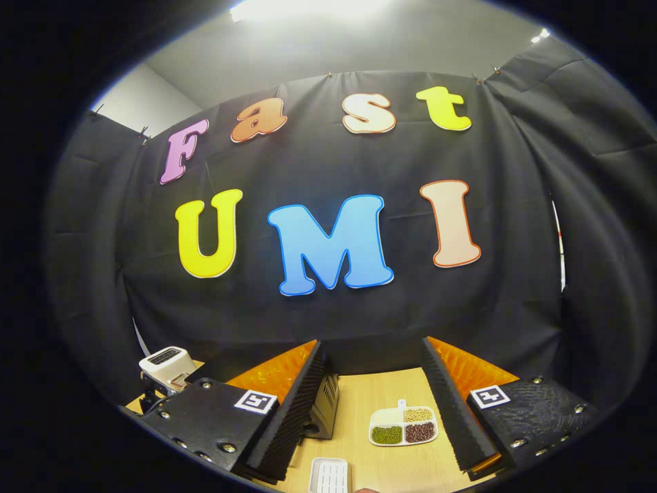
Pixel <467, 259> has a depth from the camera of 21.1 inches.
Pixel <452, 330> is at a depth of 21.4 inches.
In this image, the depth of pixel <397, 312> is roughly 22.7 inches.
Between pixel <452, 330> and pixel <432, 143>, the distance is 26.6 inches.
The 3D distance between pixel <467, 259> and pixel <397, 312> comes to 10.7 inches.
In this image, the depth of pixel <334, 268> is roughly 23.7 inches.
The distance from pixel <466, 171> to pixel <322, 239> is 19.9 inches.
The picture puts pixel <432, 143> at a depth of 22.1 inches.
